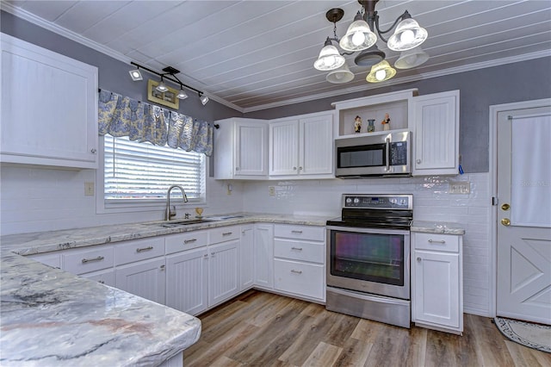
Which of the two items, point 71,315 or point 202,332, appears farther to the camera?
point 202,332

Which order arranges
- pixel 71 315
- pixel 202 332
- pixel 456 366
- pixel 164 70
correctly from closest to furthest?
1. pixel 71 315
2. pixel 456 366
3. pixel 202 332
4. pixel 164 70

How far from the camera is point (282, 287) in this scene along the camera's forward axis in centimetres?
304

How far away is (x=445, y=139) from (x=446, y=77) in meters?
0.79

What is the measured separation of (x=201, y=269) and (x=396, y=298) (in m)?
1.81

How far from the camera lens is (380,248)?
2.50 meters

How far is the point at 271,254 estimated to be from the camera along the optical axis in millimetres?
3117

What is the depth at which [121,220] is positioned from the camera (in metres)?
2.54

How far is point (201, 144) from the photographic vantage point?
3.35 metres

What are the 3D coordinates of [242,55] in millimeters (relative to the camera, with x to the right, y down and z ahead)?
(-315, -1213, 2549)

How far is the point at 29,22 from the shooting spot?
1980mm

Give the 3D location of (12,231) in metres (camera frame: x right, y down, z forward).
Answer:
(-1.84, 0.34, 1.88)

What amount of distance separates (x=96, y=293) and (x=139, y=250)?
4.53 feet

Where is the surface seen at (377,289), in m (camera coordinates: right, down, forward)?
(0.95, 0.99, 2.49)

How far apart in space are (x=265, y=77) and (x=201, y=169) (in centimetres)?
139

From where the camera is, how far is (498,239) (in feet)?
8.53

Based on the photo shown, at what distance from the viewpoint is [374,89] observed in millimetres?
3209

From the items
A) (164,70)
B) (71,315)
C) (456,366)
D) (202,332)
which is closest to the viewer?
(71,315)

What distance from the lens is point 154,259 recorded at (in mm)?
2139

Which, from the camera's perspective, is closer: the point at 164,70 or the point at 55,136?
the point at 55,136

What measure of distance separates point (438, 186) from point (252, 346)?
2.38 m

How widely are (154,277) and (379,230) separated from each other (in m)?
1.98
